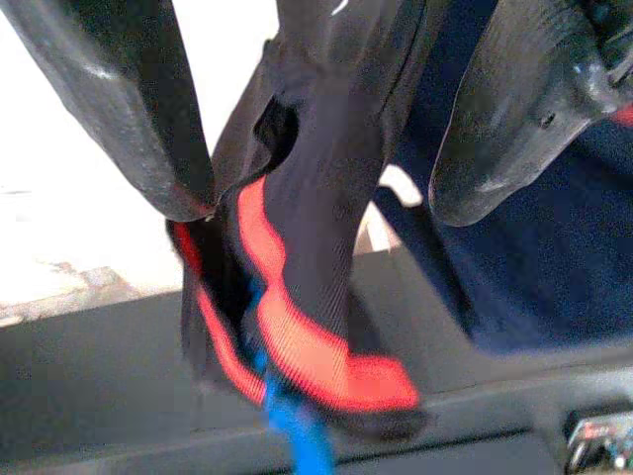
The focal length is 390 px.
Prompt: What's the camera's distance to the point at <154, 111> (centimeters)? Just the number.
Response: 6.1

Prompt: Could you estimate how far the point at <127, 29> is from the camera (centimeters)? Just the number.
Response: 5.5

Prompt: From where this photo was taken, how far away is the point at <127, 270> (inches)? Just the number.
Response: 41.9

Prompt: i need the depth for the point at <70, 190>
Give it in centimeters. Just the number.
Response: 90.5

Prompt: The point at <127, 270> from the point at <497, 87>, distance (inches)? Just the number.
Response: 45.1

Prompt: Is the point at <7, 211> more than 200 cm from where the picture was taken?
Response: Nope

